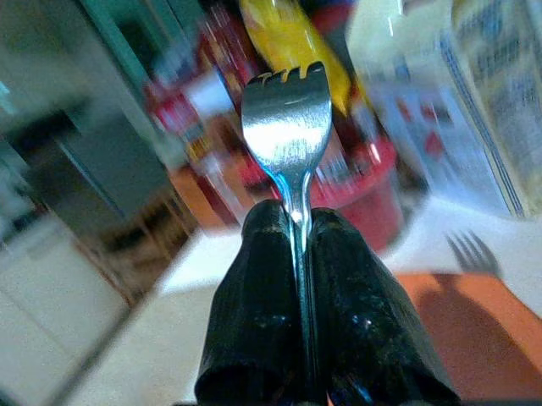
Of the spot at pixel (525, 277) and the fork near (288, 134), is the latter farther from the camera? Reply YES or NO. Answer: NO
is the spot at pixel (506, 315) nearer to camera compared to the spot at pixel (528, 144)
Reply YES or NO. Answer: YES
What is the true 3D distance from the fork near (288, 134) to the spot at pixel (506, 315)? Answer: Approximately 18.6 cm
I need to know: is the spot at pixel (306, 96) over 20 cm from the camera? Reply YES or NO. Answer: NO
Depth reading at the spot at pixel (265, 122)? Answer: Approximately 11.0 cm
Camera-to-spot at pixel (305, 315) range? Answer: Approximately 6.6 cm
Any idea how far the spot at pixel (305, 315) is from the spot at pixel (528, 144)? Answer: Approximately 26.2 cm
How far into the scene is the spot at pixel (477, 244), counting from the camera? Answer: Approximately 27.4 cm
